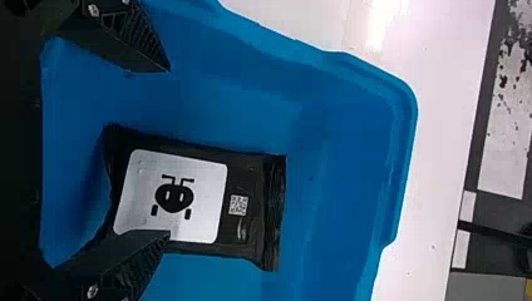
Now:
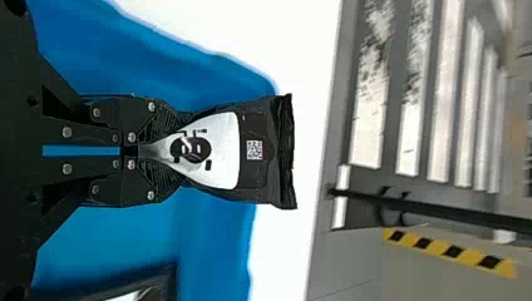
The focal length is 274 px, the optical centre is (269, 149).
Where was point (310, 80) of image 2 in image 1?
[452, 86]
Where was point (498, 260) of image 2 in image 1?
out of view
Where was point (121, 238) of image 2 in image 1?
[210, 273]
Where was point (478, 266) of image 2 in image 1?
out of view
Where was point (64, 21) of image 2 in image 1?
[164, 22]
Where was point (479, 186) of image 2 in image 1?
out of view
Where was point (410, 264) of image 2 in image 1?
out of view
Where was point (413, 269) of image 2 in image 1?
out of view
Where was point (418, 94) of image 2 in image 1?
out of view
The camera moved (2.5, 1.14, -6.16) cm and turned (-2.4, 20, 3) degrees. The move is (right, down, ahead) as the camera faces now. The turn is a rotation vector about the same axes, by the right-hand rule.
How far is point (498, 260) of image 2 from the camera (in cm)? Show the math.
In image 1: out of view, so can't triangulate
Estimated depth: about 164.1 cm
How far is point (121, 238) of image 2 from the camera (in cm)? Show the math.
In image 1: (210, 273)
Lens distortion: small
Without the rotation = (210, 273) rotated by (2.4, -20, -3) degrees = (107, 282)
Disparity in y = 282 - 238 = 44 px
Pixels from centre = 282 - 149 = 133 px
Depth = (focal length * move down - pixels from centre * move ahead) / disparity = (274 * 1.14 - 133 * (-6.16)) / 44 = (312.36 - (-819.28)) / 44 = 1131.64 / 44 = 25.7 cm
